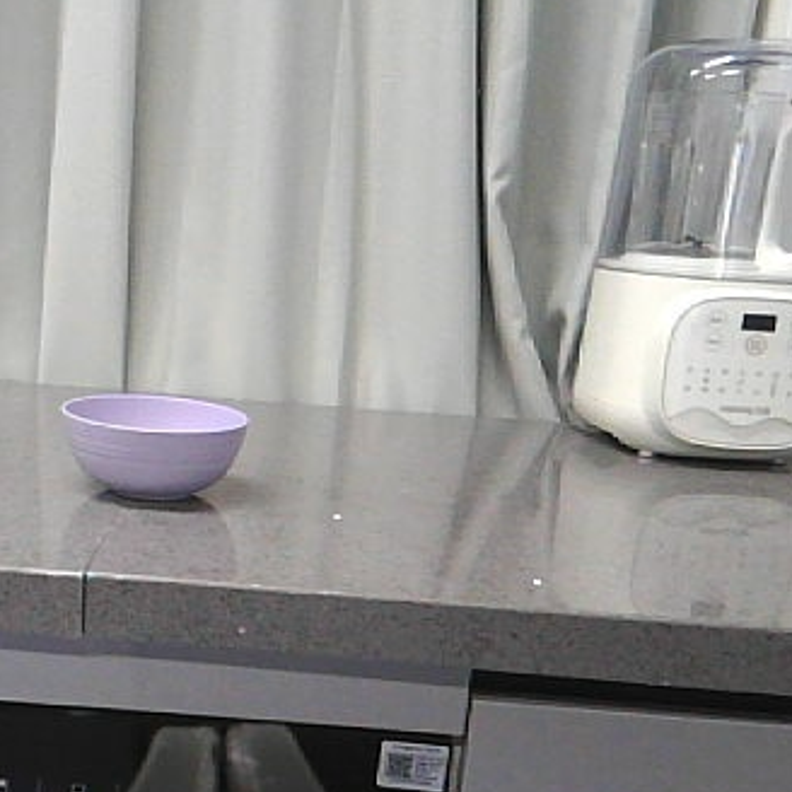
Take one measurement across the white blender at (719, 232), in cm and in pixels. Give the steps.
True span: about 36.6 cm
Opposite edges: (694, 456), (742, 43)
Span in pixels = sqrt((742 - 694)^2 + (456 - 43)^2) = 416 px
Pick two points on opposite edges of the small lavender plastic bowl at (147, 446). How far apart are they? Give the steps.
True span: about 11.5 cm
Opposite edges: (73, 446), (240, 446)
Span in pixels = 240 - 73 = 167 px
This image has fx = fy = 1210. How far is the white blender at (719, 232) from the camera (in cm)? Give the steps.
Depth = focal length * true span / span in pixels = 1210 * 36.6 / 416 = 106.5 cm
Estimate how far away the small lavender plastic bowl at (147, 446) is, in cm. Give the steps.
Depth = focal length * true span / span in pixels = 1210 * 11.5 / 167 = 83.3 cm
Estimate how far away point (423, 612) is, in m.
0.681
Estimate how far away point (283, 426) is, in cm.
117.3
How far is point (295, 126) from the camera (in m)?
1.244
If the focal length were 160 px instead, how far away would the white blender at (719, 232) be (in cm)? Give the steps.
Depth = focal length * true span / span in pixels = 160 * 36.6 / 416 = 14.1 cm
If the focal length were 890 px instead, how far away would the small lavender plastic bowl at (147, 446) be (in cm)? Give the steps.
Depth = focal length * true span / span in pixels = 890 * 11.5 / 167 = 61.3 cm
